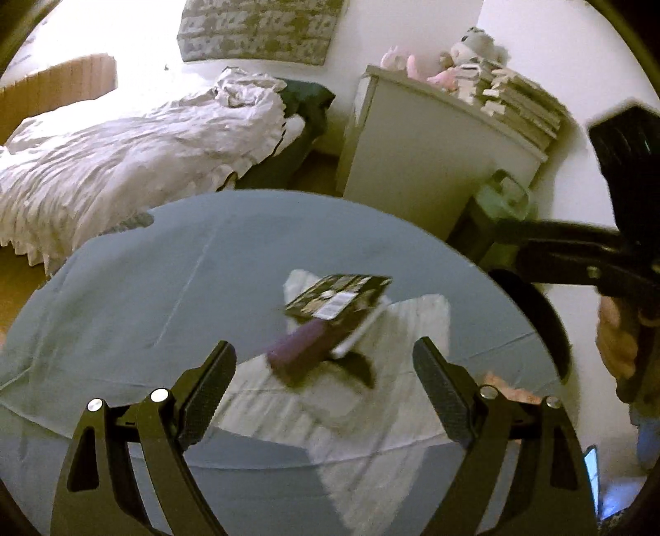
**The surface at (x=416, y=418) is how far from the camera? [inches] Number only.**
5.9

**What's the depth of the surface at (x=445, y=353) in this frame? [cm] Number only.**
19.3

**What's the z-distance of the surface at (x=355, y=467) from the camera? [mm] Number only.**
121

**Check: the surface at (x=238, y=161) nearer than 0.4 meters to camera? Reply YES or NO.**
NO

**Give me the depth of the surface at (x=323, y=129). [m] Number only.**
1.400

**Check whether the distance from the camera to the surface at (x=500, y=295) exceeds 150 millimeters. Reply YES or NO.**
YES

